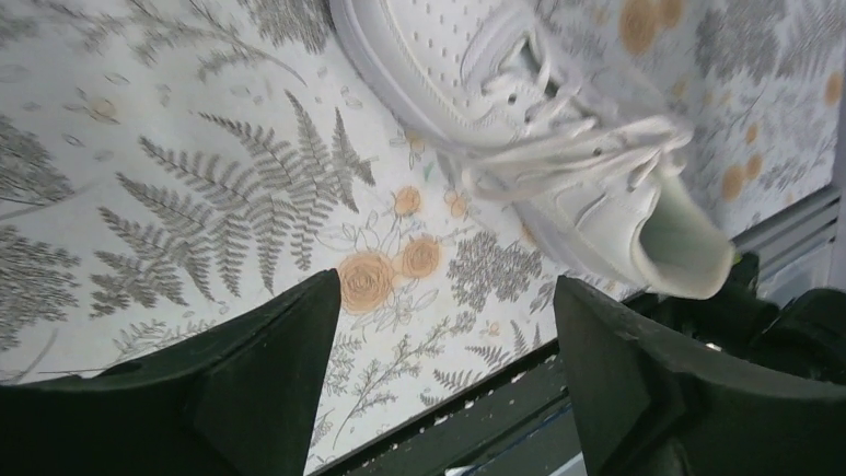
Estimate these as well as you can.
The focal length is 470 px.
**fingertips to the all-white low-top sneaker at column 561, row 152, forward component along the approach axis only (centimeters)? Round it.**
10 centimeters.

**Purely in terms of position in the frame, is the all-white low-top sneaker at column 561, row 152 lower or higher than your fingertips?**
Higher.

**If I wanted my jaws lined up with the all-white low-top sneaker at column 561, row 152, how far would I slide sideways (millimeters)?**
Right by 58 millimeters.

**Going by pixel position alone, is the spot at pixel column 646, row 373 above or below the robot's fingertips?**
Below.

